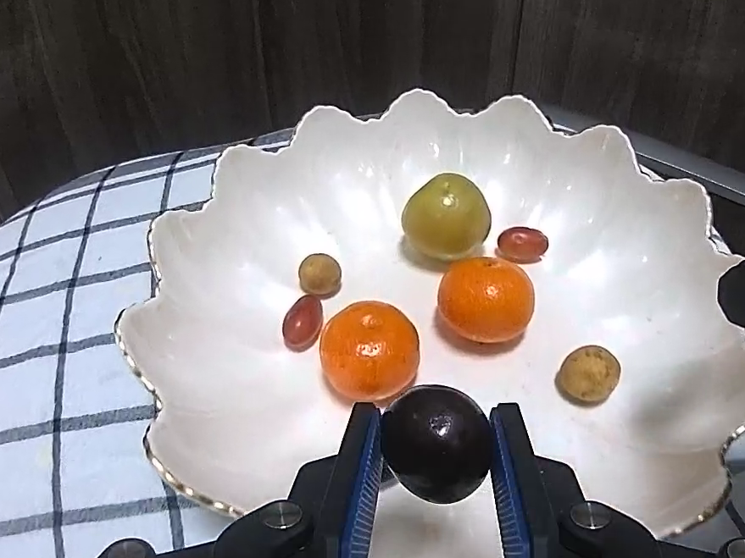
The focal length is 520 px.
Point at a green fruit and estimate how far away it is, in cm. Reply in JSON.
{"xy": [445, 217], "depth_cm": 26.7}
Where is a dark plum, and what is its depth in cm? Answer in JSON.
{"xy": [436, 455], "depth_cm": 10.7}
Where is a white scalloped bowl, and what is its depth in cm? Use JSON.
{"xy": [270, 200], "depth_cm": 27.8}
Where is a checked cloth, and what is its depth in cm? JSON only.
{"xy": [15, 429], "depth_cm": 20.2}
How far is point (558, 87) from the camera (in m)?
0.54
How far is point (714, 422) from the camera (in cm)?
18.2
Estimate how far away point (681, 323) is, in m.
0.24
